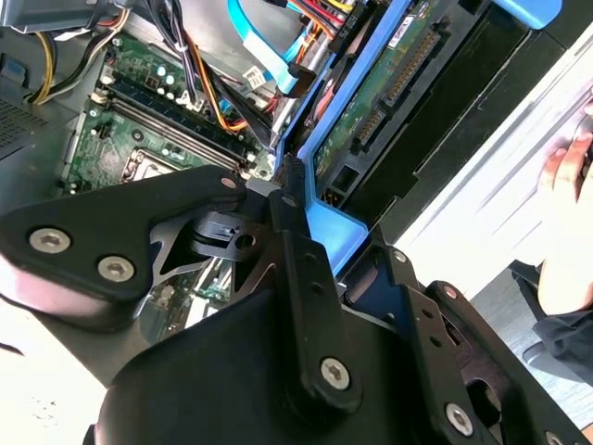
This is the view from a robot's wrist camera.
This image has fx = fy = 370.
Query: Which object lies further away from the lens, pixel <512, 323> or pixel <96, 347>?
Result: Pixel <512, 323> is the farther one.
Query: How far away from the viewer does pixel <355, 301> sit? No need to be exact.
Result: Depth: 5 inches.
Query: Work out how far pixel <331, 335> is from the camera's viewpoint. No need to be exact.
Result: 3 inches, roughly.
